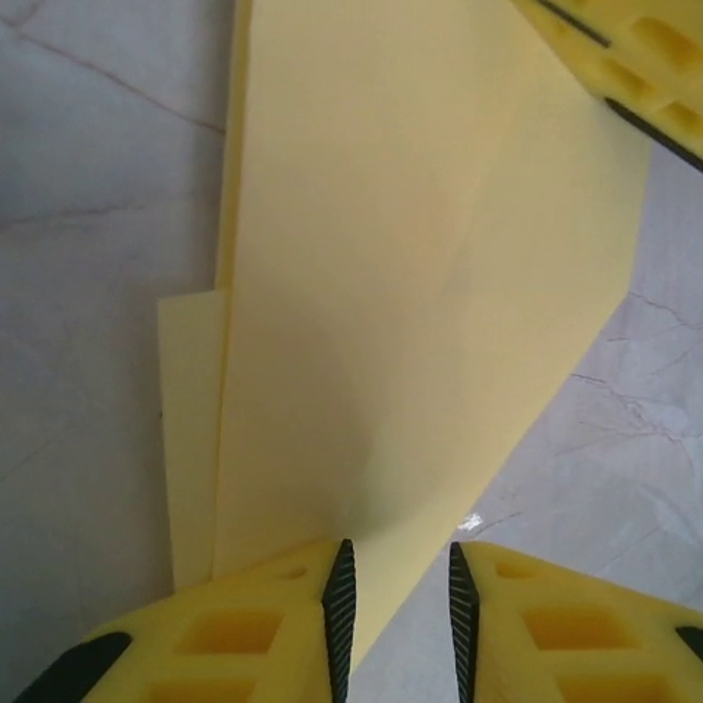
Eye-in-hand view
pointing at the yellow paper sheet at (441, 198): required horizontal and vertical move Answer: Move the gripper 6 millimetres to the right and 55 millimetres up.
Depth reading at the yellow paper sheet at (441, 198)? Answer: Depth: 90 millimetres.
